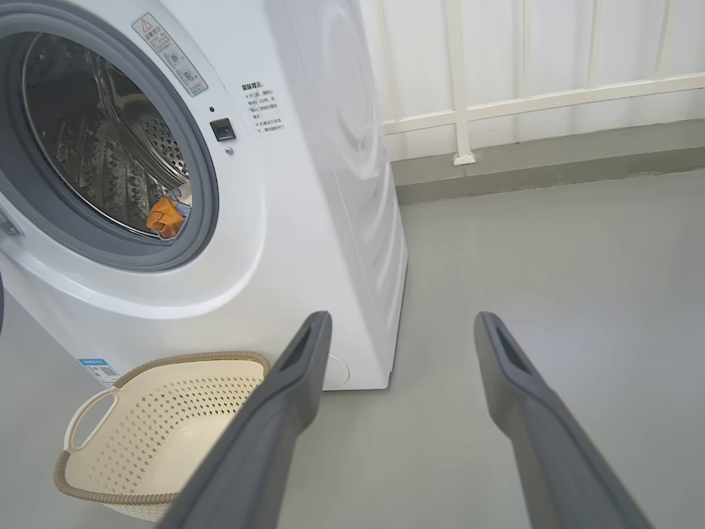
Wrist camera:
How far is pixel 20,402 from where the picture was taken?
Pixel 20,402 is at a depth of 32.8 inches.
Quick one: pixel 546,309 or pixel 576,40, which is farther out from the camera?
Comparing how far pixel 576,40 and pixel 546,309 are from the camera, the farther is pixel 576,40.
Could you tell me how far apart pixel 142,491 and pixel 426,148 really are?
A straight line from pixel 142,491 to pixel 426,148 would be 40.6 inches long.
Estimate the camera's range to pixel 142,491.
Relative to the camera, pixel 142,491 sits at a depth of 21.5 inches.
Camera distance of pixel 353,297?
The estimated depth of pixel 353,297 from the camera is 17.6 inches.
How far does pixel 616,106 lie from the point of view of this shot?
By my estimate, pixel 616,106 is 36.6 inches from the camera.
